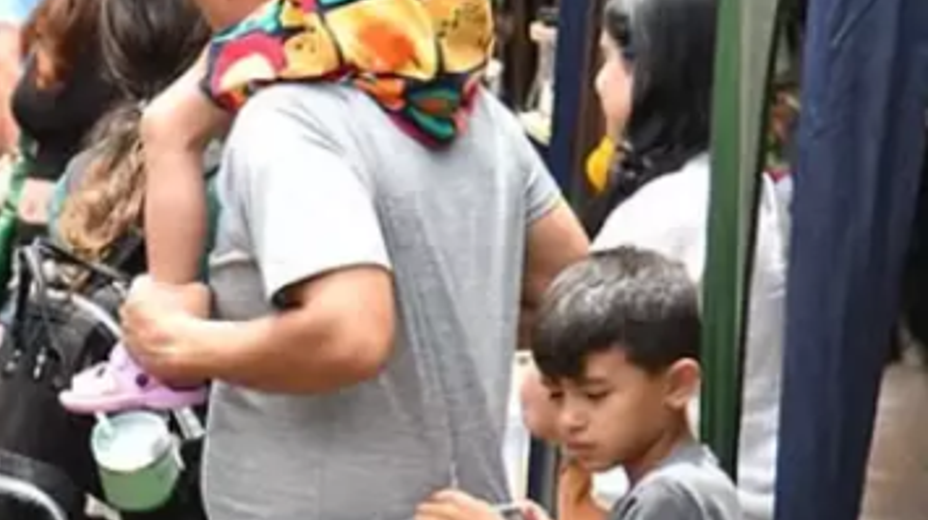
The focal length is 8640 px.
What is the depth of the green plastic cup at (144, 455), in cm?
1307.4
